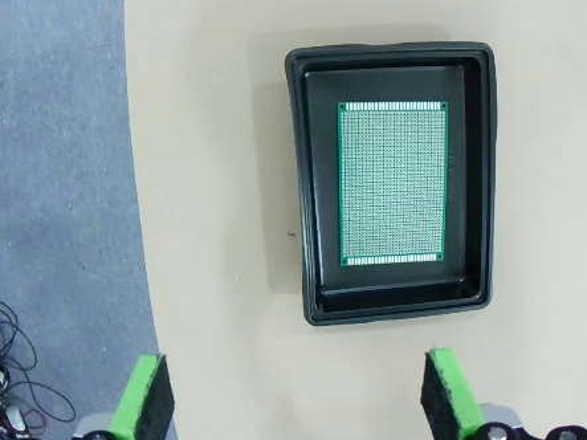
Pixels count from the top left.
Compare the depth of the spot at pixel (562, 330) and the spot at pixel (492, 216). Which is farther? -> The spot at pixel (562, 330).
Using depth, how far is the spot at pixel (215, 423) from the perforated BCB at pixel (391, 183)? -> 25.7 centimetres.
At what distance from the camera does the perforated BCB at pixel (391, 183) appear? -> 33.7 centimetres.
What's the depth to the spot at pixel (54, 374)? -> 140.6 centimetres.
What's the z-distance of the spot at pixel (13, 373) from the camera? -> 141.1 centimetres.
